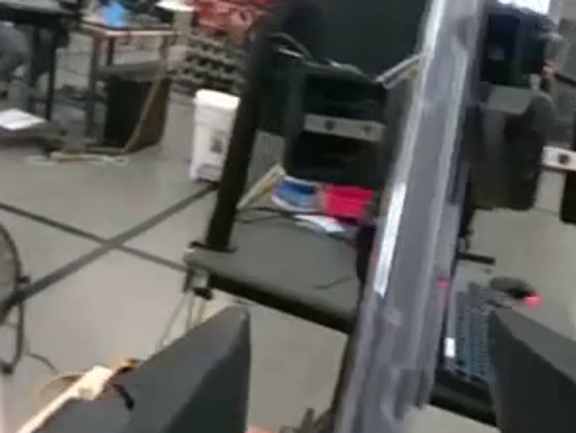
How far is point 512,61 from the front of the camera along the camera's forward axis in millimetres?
332

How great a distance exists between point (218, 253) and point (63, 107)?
4.149 meters

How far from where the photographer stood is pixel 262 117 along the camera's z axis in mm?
1059

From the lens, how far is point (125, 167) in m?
4.581

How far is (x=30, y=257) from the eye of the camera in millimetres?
3110

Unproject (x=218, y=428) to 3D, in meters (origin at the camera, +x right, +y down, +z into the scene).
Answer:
(-0.010, 0.029, 0.087)

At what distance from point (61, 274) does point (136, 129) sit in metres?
2.152

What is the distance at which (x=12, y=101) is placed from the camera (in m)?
4.561

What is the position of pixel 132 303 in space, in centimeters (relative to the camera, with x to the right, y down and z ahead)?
(-70.9, 40.2, 291.2)

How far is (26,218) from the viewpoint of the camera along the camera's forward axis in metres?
3.493

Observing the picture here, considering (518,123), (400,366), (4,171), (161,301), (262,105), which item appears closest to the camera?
(400,366)

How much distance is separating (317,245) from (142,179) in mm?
3300

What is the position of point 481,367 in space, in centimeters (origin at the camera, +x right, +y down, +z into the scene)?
(35.1, 27.4, 111.5)

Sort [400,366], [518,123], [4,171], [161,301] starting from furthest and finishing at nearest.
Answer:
1. [4,171]
2. [161,301]
3. [518,123]
4. [400,366]

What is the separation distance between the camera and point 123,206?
3.909m

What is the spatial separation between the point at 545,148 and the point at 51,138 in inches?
179.58

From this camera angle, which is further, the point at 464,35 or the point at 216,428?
the point at 464,35

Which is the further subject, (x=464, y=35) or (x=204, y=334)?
(x=464, y=35)

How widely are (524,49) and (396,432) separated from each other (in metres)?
0.261

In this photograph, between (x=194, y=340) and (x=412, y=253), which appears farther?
(x=412, y=253)

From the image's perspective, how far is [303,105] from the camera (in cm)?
34.8

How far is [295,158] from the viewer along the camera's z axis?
1.157 ft
